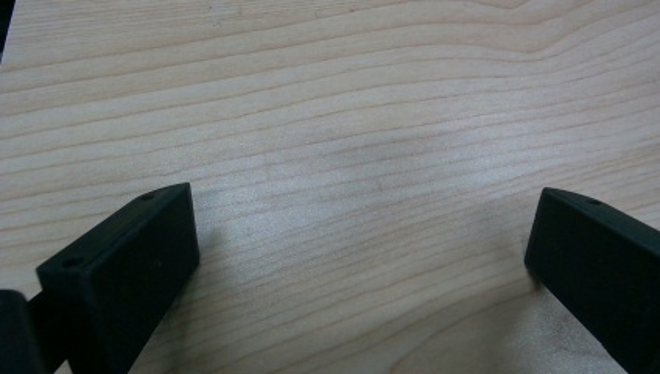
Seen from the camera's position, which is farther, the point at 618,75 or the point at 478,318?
the point at 618,75

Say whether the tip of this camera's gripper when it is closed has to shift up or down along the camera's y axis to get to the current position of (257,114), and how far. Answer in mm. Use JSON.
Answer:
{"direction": "up", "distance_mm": 34}

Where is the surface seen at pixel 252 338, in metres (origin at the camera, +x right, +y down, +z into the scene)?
(-0.023, 0.044, 0.098)

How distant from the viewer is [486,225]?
0.111 m

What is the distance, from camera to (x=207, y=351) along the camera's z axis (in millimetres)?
97

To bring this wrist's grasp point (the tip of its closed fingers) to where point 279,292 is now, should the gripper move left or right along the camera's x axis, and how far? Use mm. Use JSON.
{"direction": "left", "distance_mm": 25}

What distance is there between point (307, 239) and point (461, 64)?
91mm

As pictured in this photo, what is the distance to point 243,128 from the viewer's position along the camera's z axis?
122mm

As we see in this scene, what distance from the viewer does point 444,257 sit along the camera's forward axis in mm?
107

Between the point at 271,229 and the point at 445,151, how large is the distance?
66mm

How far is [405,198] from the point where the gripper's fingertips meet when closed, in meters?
0.016

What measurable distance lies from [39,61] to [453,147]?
164 millimetres

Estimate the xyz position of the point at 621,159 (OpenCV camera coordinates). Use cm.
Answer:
(10.2, -1.0, 11.7)

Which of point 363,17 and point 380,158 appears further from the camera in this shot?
point 363,17

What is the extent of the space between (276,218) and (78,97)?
0.091 m

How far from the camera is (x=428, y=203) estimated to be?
11.3cm

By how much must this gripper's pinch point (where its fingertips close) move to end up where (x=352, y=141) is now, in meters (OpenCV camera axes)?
(-0.002, -0.024, 0.007)

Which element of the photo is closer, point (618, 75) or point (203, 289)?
point (203, 289)

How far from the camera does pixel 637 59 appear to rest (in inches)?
5.17

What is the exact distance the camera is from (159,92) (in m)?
0.128

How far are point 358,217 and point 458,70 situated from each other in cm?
7.2

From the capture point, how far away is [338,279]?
10.5 cm

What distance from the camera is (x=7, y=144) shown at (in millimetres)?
119

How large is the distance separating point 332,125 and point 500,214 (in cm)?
6.5

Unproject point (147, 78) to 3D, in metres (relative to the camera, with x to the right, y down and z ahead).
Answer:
(-0.071, -0.042, 0.130)
